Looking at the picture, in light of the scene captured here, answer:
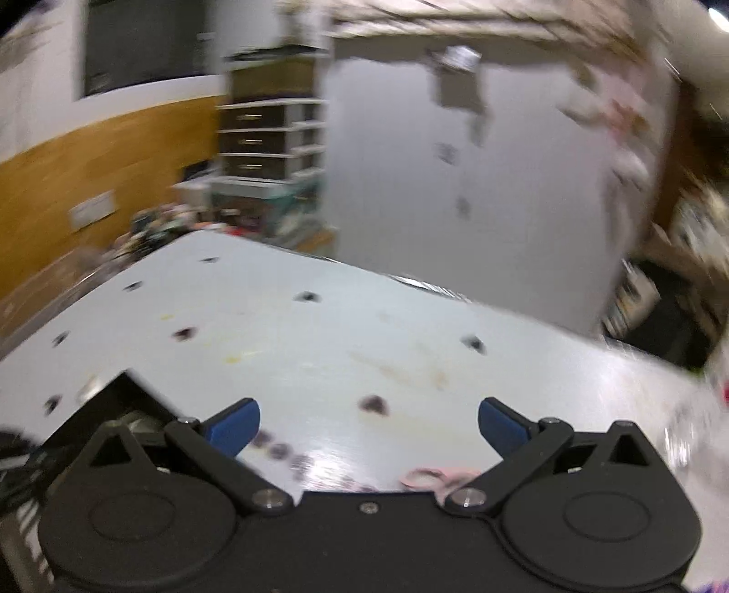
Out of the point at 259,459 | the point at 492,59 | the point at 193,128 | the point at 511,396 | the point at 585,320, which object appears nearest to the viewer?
the point at 259,459

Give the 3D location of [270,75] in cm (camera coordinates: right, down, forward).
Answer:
(-33.6, -80.0, 88.5)

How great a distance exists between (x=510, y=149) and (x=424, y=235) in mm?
432

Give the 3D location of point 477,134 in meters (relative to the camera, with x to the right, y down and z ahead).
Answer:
(0.328, -0.563, 0.911)

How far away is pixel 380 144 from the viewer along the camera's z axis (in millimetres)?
1070

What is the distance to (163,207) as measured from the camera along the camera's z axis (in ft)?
3.533

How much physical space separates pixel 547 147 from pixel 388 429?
938mm

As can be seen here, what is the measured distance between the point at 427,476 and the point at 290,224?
103.7cm

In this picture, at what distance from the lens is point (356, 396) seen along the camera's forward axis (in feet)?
1.230

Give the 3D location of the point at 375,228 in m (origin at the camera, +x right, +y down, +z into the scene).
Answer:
(0.012, -0.328, 1.248)

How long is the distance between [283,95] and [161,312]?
0.826 meters

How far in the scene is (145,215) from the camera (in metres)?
0.975

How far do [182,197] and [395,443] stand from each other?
1.289 metres

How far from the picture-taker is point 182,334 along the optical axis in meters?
0.438

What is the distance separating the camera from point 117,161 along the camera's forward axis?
2.885 ft

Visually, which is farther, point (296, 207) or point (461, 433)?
point (296, 207)

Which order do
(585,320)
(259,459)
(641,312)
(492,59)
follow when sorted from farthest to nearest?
(585,320) → (641,312) → (492,59) → (259,459)

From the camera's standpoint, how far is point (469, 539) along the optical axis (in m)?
0.045

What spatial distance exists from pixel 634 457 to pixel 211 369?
42.5cm

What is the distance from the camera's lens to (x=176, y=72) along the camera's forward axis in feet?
3.190

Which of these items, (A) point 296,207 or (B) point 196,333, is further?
(A) point 296,207

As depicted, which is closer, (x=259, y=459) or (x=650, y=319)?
(x=259, y=459)

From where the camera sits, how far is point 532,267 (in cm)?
104.4
